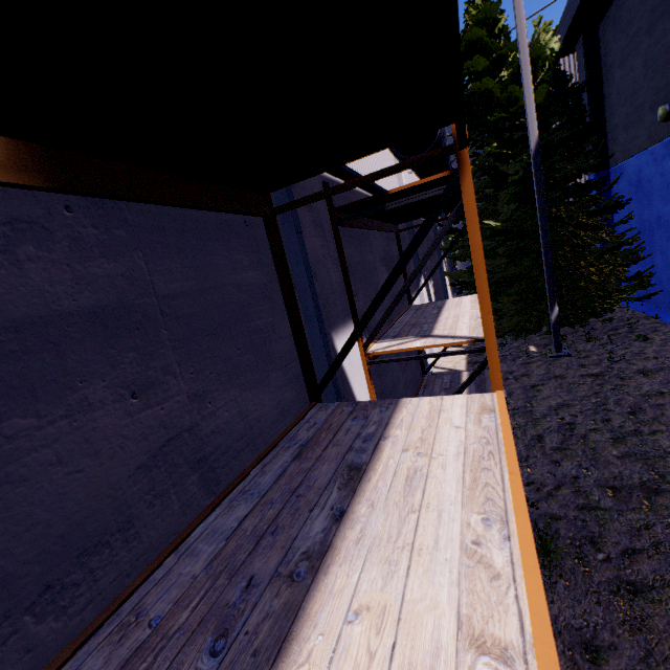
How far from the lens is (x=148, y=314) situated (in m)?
2.07

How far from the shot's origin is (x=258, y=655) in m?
1.23

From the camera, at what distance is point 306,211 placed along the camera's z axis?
150 inches

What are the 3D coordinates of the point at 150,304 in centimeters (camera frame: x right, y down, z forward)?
(-115, -19, 209)

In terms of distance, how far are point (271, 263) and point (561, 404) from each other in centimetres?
651

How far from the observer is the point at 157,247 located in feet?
7.21

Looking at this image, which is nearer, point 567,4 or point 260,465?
point 260,465

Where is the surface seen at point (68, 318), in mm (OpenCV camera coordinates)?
(-1329, -81, 1671)

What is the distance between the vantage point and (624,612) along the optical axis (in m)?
3.03

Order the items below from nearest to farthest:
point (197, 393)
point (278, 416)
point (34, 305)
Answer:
point (34, 305), point (197, 393), point (278, 416)

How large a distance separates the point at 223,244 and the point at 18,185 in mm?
1396

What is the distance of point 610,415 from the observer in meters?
6.00

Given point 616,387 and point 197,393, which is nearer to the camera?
point 197,393

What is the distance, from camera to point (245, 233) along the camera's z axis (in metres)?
3.07

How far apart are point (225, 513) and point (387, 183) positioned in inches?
354

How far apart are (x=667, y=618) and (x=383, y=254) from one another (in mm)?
6598

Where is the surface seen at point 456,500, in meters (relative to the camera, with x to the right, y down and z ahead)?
(0.64, 0.87, 1.75)

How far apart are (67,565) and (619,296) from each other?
12.8 metres

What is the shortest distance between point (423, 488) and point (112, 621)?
1.62 metres

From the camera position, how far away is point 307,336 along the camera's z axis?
3.86 metres

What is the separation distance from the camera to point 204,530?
1987 mm

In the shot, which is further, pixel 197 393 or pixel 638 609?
pixel 638 609

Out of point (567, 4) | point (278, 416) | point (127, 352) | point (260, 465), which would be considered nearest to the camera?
point (127, 352)
